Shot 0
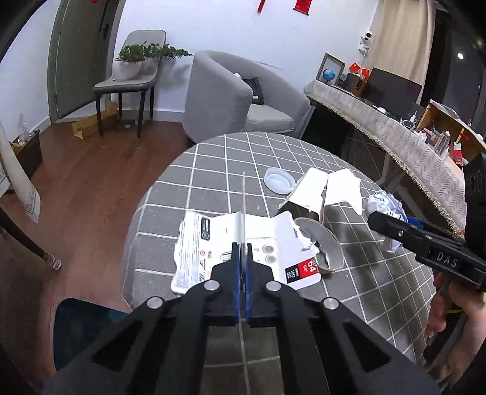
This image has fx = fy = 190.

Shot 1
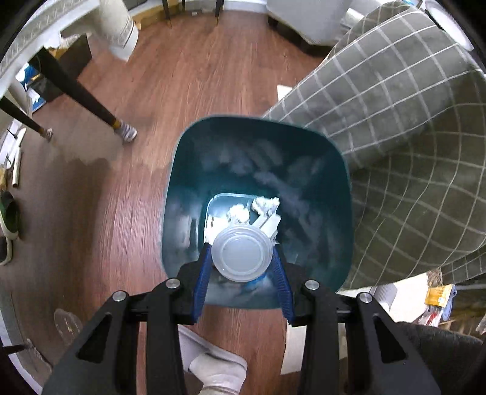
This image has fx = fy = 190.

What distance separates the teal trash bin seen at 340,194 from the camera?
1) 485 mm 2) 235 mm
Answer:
2
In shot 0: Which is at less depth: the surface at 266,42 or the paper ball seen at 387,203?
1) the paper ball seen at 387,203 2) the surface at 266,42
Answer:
1
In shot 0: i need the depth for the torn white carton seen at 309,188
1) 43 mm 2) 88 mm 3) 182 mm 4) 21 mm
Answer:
3
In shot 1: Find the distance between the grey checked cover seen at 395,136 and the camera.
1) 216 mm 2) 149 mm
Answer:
2
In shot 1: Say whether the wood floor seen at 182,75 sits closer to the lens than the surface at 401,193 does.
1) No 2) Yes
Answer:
1
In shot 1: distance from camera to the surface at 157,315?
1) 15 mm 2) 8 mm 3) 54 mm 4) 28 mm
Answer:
3
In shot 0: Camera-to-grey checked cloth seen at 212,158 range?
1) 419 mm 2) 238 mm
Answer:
2
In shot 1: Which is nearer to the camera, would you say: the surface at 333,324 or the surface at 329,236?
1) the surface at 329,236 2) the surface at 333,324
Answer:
2
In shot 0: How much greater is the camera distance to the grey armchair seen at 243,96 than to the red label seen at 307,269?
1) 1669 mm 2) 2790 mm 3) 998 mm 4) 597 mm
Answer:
4
